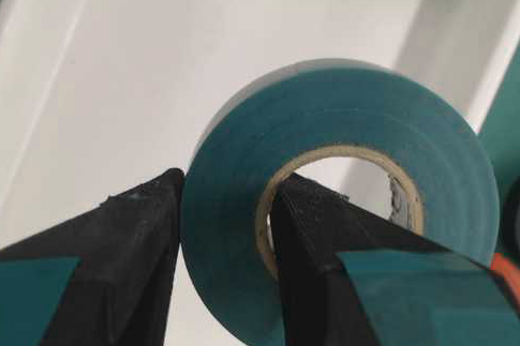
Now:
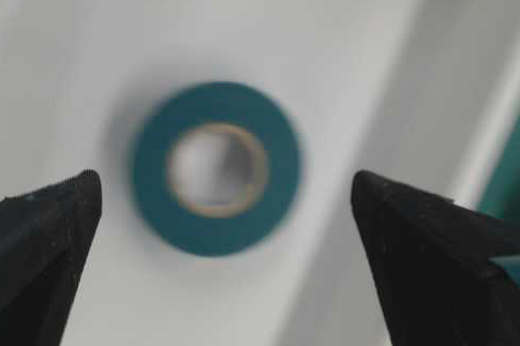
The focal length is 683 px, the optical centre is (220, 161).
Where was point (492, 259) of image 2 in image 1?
on the gripper
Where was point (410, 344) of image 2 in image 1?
on the gripper
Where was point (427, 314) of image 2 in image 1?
on the gripper
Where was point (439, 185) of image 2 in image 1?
hidden
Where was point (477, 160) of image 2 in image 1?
hidden
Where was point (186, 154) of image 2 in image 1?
hidden
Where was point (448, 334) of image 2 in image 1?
on the gripper
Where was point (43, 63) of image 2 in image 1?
[103, 60]
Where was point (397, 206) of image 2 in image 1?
on the gripper
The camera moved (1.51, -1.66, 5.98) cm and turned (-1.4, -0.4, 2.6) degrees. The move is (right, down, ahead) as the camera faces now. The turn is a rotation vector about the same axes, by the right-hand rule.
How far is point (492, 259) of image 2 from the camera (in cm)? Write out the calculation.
Match in image 1: it moves with the camera, so can't triangulate
Depth by eye ≈ 10.4 cm
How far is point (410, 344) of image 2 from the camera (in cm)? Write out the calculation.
Match in image 1: it moves with the camera, so can't triangulate
Depth by eye ≈ 13.2 cm
